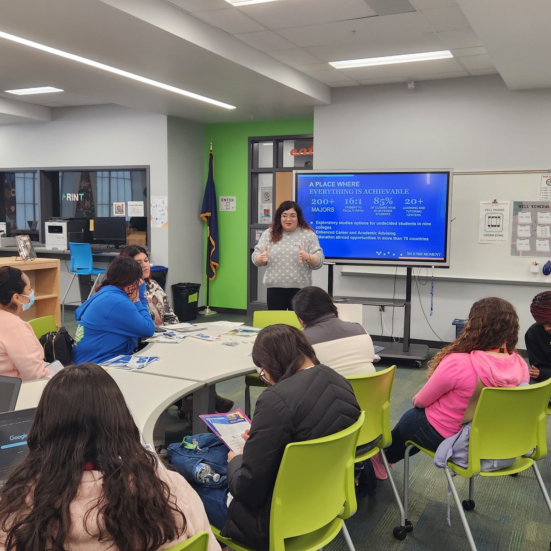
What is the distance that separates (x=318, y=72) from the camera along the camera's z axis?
5.50m

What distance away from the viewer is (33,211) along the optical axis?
869cm

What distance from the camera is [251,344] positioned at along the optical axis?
3.39 meters

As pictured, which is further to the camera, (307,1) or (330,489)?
(307,1)

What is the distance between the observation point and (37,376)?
2.58 metres

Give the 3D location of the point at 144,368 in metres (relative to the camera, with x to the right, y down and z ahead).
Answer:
(-0.66, 0.46, 2.80)

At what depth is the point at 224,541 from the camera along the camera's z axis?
6.02ft

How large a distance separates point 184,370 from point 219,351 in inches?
17.9

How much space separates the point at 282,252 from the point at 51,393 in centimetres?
340

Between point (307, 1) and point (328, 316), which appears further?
point (307, 1)

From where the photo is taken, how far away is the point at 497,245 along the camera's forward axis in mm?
5672

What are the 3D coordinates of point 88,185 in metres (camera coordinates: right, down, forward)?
(-2.75, -1.32, 8.25)

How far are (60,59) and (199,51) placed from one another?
122 cm

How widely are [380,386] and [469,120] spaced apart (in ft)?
13.4

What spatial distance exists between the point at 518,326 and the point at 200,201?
5978 mm

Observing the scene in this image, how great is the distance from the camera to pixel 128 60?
445cm

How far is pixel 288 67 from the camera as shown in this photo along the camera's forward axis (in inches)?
210

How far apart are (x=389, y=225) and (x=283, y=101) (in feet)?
6.13

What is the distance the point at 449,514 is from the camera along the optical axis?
241 cm

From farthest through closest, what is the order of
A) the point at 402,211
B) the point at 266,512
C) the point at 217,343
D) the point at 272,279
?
the point at 402,211 > the point at 272,279 > the point at 217,343 > the point at 266,512

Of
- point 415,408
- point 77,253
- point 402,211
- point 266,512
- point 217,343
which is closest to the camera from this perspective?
point 266,512

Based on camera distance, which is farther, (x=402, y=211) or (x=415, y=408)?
(x=402, y=211)

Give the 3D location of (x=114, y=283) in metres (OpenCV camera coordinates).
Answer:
(-0.92, 0.04, 3.20)
